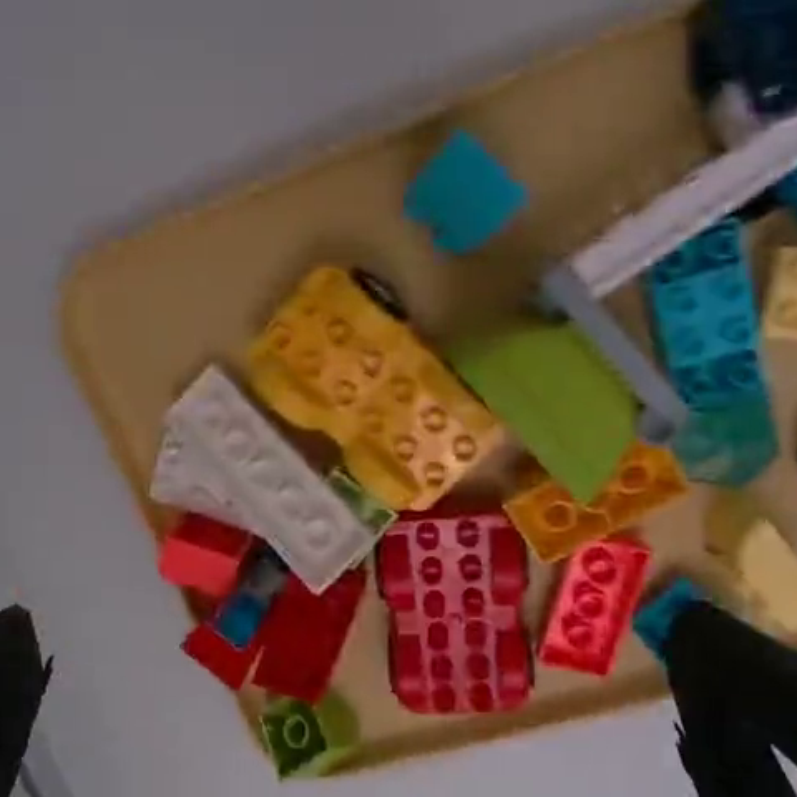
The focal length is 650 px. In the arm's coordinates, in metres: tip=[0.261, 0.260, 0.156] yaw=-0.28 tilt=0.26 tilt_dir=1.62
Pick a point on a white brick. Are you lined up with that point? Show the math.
White brick: at (271, 479)
Spot straight below the gripper: (391, 407)
Offset right in the image ~ -0.047 m
Offset up in the image ~ -0.030 m
Image right, in the arm's axes = (cos(yaw), sin(yaw)) = (cos(-0.28), sin(-0.28)) = (0.961, -0.276)
Image up, in the arm's axes = (-sin(yaw), cos(yaw)) = (0.276, 0.961)
Move = offset right * image right + offset up * image up = -0.047 * (0.961, -0.276) + (-0.030) * (0.276, 0.961) = (-0.053, -0.016) m
Goal = tip + move = (0.261, 0.260) + (-0.053, -0.016) = (0.208, 0.244) m
Length of the move = sqrt((-0.053)**2 + (-0.016)**2) = 0.055 m
Lined up (within 0.02 m)? 0.055 >= 0.02, so no
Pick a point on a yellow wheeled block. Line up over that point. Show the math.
Yellow wheeled block: at (374, 391)
Spot straight below the gripper: (391, 407)
Offset right in the image ~ -0.007 m
Offset up in the image ~ 0.006 m
Image right, in the arm's axes = (cos(yaw), sin(yaw)) = (cos(-0.28), sin(-0.28)) = (0.961, -0.276)
Image up, in the arm's axes = (-sin(yaw), cos(yaw)) = (0.276, 0.961)
Move = offset right * image right + offset up * image up = -0.007 * (0.961, -0.276) + 0.006 * (0.276, 0.961) = (-0.005, 0.008) m
Goal = tip + move = (0.261, 0.260) + (-0.005, 0.008) = (0.256, 0.268) m
Length of the move = sqrt((-0.005)**2 + 0.008**2) = 0.009 m
Lined up before the move (within 0.02 m)? 0.009 < 0.02, so yes
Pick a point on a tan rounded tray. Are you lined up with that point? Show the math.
Tan rounded tray: at (166, 306)
Spot straight below the gripper: (391, 407)
Offset right in the image ~ -0.095 m
Offset up in the image ~ 0.037 m
Image right, in the arm's axes = (cos(yaw), sin(yaw)) = (cos(-0.28), sin(-0.28)) = (0.961, -0.276)
Image up, in the arm's axes = (-sin(yaw), cos(yaw)) = (0.276, 0.961)
Move = offset right * image right + offset up * image up = -0.095 * (0.961, -0.276) + 0.037 * (0.276, 0.961) = (-0.081, 0.062) m
Goal = tip + move = (0.261, 0.260) + (-0.081, 0.062) = (0.180, 0.322) m
Length of the move = sqrt((-0.081)**2 + 0.062**2) = 0.102 m
Lined up (within 0.02 m)? 0.102 >= 0.02, so no
